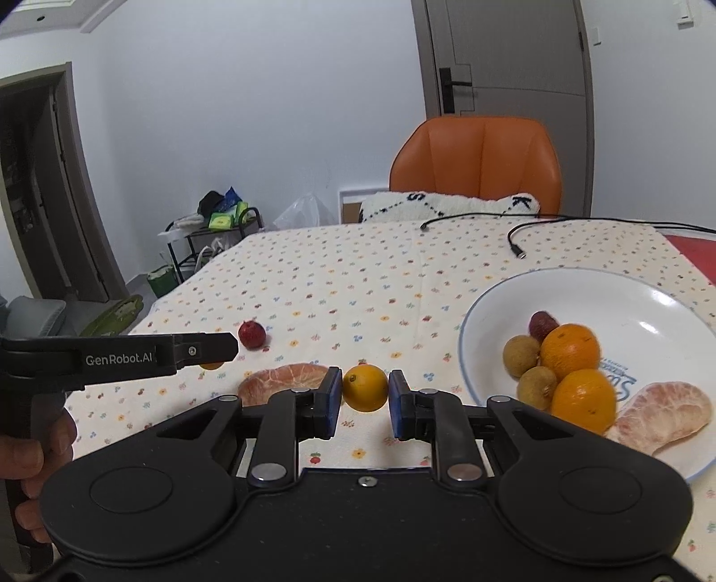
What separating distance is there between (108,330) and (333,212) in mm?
1812

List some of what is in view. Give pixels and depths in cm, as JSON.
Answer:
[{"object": "white plate", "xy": [649, 313], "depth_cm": 20.4}]

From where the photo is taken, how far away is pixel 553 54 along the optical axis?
3.760 feet

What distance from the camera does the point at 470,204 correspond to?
795 millimetres

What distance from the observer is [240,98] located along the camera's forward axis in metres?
1.57

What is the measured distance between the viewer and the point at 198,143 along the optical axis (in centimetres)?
174.1

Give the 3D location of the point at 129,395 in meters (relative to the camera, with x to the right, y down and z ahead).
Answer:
(-0.218, 0.091, 0.239)

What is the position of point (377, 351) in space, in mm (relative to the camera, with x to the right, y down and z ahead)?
(8, 44, 262)

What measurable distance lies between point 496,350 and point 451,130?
83.5 centimetres

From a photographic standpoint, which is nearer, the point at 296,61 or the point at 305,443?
the point at 305,443

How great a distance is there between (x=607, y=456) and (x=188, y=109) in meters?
2.31

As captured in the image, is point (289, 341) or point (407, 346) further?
point (289, 341)

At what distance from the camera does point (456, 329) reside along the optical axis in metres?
0.27

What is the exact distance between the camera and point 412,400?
0.334 feet

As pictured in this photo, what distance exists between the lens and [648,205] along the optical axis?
937 millimetres

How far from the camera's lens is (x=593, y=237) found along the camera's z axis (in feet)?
1.30

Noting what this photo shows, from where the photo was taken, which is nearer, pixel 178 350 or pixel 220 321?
pixel 178 350

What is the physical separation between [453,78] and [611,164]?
87.4 centimetres
